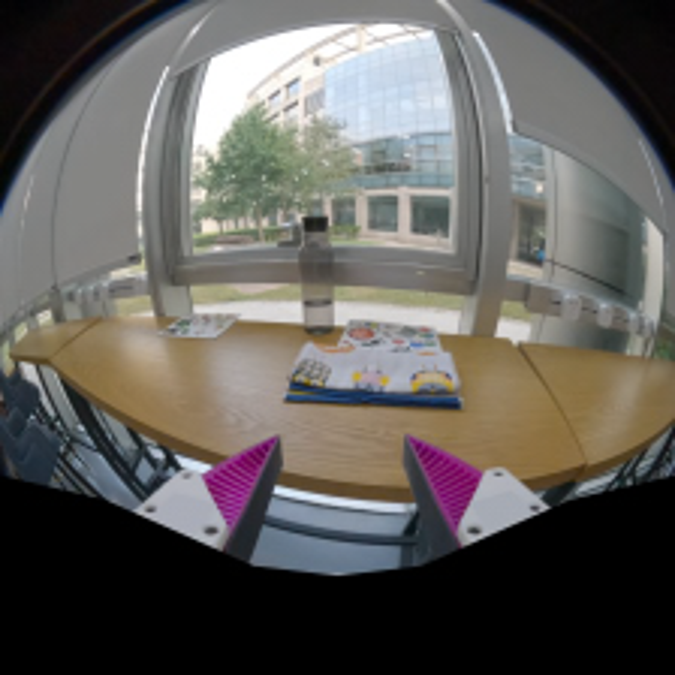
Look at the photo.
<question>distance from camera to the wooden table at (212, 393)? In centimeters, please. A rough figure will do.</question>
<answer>39 centimeters</answer>
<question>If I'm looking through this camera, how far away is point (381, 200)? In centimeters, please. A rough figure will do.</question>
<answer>58 centimeters</answer>
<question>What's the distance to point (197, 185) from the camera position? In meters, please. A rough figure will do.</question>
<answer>0.64 meters</answer>
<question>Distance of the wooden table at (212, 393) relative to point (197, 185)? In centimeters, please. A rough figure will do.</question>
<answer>67 centimeters</answer>
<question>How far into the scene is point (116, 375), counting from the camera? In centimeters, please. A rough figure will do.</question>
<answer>41 centimeters</answer>
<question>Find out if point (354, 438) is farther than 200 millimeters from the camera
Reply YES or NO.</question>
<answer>YES</answer>
